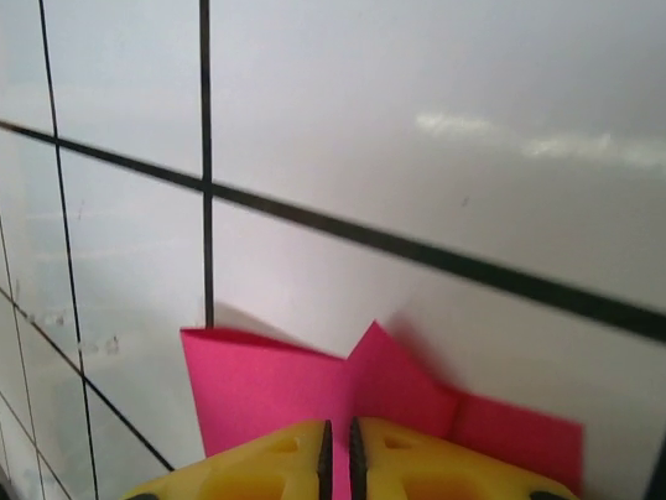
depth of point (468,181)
0.070 m

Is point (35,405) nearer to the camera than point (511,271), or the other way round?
point (511,271)

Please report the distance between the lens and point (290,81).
0.091 m

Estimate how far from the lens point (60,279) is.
0.208 m

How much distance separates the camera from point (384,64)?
0.077 m

